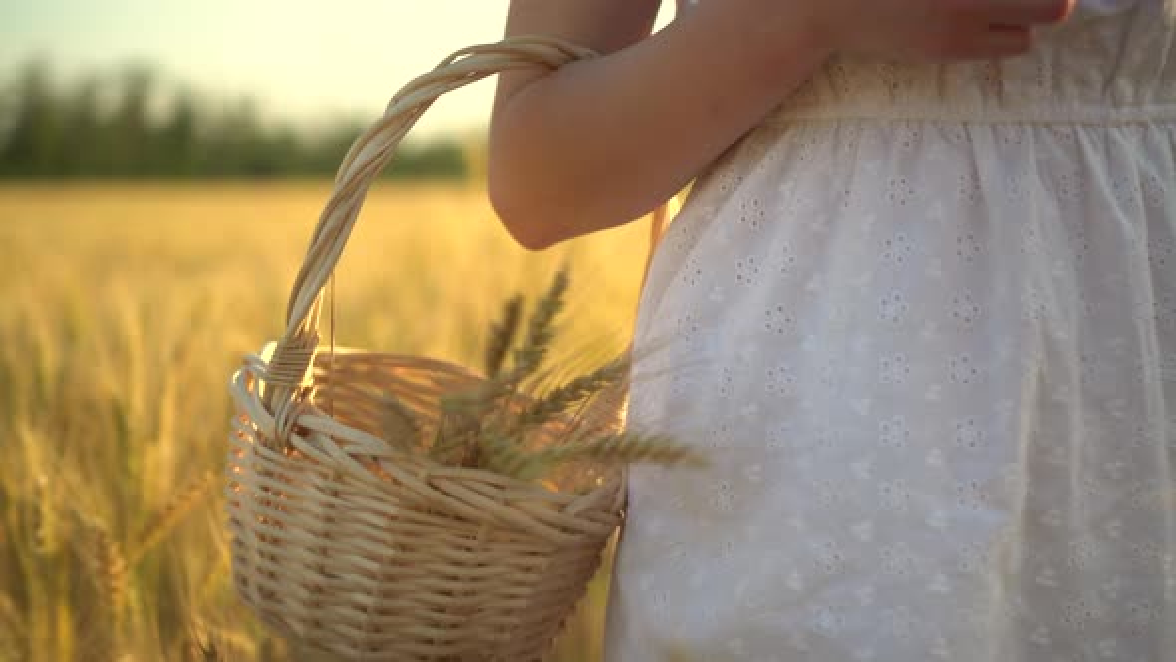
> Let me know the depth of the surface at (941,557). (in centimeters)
About 111.0 centimeters.
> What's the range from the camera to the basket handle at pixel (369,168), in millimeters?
About 1179 millimeters.
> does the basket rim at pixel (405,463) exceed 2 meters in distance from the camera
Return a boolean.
False
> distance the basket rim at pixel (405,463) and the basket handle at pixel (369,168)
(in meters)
About 0.206 meters.
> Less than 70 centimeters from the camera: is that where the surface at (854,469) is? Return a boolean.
False
